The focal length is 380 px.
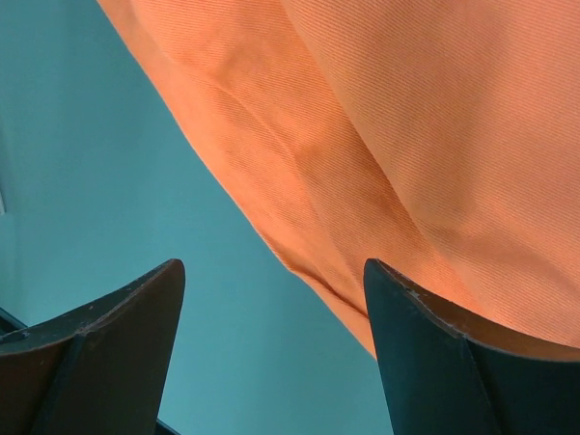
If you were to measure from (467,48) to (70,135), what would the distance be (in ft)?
0.955

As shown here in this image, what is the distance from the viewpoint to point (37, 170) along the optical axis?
13.17 inches

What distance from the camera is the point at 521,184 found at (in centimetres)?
17.8

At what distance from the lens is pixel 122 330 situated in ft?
0.293

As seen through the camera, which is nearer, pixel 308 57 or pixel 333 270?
pixel 308 57

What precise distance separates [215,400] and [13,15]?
35.8cm

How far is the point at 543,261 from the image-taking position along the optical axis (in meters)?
0.184

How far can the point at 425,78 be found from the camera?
17.5 cm

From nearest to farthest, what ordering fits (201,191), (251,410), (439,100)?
(439,100), (201,191), (251,410)

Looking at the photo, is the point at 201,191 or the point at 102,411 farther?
the point at 201,191

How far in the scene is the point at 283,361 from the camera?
28.9 cm

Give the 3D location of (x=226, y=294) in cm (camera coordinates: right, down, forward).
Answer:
(-4.9, 5.9, 29.0)

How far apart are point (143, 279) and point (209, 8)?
5.66 inches

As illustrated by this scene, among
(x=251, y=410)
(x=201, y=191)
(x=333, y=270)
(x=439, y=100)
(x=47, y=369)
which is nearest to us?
(x=47, y=369)

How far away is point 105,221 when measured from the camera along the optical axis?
0.319m

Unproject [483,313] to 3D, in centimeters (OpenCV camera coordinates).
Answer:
(9.9, 4.9, 19.4)

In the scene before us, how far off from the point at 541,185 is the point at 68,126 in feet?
1.076

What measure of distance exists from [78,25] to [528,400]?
324mm

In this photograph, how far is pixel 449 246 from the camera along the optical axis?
193mm

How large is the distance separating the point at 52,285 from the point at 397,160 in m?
0.373

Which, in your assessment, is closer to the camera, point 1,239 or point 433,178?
point 433,178

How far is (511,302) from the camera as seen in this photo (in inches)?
7.53

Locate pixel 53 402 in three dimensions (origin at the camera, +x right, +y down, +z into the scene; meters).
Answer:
(-0.040, 0.031, 0.062)
